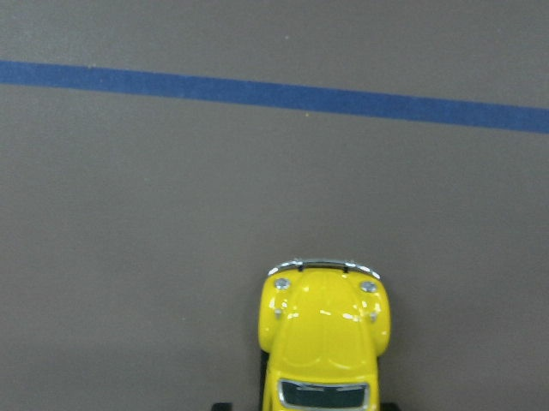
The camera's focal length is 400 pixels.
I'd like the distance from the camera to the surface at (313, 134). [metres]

0.165

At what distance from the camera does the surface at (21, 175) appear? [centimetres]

16.9

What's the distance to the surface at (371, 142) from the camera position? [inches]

6.5

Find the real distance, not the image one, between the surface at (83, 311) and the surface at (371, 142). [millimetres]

139

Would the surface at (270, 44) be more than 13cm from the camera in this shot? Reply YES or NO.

YES

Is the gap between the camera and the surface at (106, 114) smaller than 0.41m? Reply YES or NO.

YES

